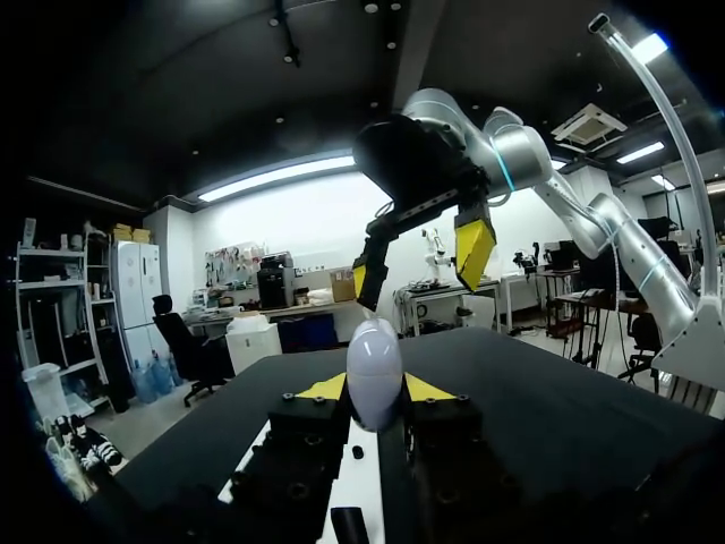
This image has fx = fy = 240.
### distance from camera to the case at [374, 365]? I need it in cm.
8.8 centimeters

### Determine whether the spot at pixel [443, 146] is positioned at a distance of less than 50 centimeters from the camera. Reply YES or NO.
YES

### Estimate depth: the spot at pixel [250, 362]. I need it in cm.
190.9 centimeters

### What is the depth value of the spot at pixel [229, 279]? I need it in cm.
300.1 centimeters

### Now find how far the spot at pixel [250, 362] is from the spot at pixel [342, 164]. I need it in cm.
246.3 centimeters

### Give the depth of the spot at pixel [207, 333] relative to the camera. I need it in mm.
2921 millimeters

